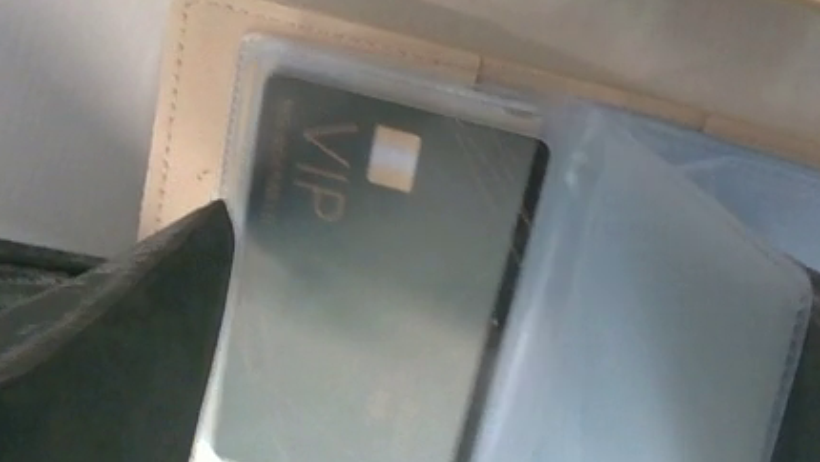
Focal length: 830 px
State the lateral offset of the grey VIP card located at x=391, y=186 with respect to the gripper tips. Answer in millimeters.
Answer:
11 millimeters to the left.
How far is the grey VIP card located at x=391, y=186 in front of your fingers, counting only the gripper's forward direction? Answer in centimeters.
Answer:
0.7 centimeters.
